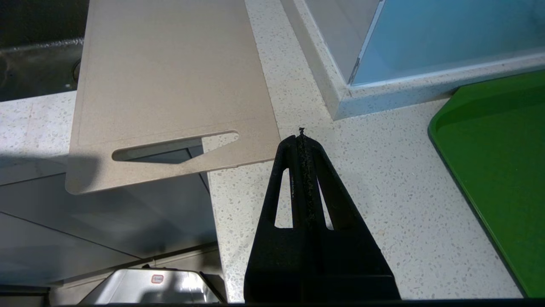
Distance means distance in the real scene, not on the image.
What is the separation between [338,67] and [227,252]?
0.840 feet

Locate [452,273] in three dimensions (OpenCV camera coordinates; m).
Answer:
(0.187, 0.125, 0.287)

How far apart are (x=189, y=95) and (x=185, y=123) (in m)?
0.047

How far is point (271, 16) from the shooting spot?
0.464 m

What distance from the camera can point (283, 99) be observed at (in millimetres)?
385

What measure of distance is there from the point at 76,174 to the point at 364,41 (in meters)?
0.359

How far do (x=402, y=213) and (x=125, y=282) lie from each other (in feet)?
2.878

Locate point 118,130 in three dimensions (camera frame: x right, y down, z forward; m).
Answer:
(-0.200, -0.031, 0.354)

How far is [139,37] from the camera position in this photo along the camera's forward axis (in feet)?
1.410

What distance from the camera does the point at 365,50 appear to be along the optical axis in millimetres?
292

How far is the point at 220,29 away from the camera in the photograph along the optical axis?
44.4cm

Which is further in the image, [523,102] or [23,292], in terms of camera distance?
[23,292]

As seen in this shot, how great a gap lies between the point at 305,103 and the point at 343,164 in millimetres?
101

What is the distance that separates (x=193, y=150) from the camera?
353mm

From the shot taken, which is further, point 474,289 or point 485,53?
point 485,53

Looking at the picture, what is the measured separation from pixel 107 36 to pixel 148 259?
2.921 feet

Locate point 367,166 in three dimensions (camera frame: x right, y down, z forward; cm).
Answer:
(11.6, 1.6, 34.2)

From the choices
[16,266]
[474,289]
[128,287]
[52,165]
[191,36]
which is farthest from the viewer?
[128,287]

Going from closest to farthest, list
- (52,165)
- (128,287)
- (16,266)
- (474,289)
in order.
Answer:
(474,289)
(52,165)
(16,266)
(128,287)

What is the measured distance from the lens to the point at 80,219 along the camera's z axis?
54.3 centimetres

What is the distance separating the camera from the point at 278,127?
1.192 ft

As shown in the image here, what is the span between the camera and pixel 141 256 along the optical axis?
0.973 metres

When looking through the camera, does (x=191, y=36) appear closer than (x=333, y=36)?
No
